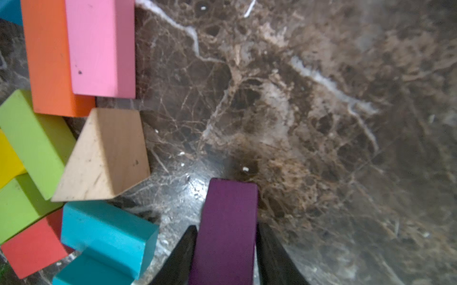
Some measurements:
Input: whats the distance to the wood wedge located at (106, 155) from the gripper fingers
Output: About 0.075 meters
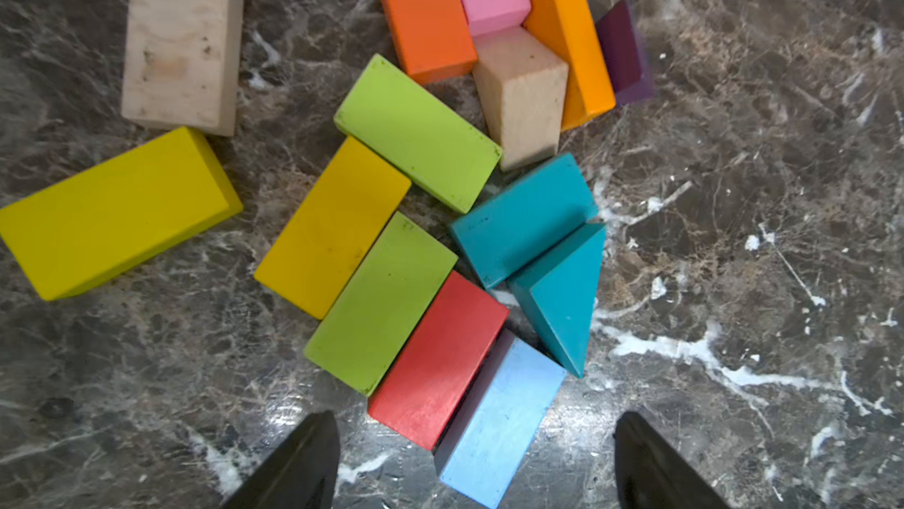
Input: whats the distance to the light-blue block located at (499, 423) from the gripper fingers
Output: About 0.062 meters
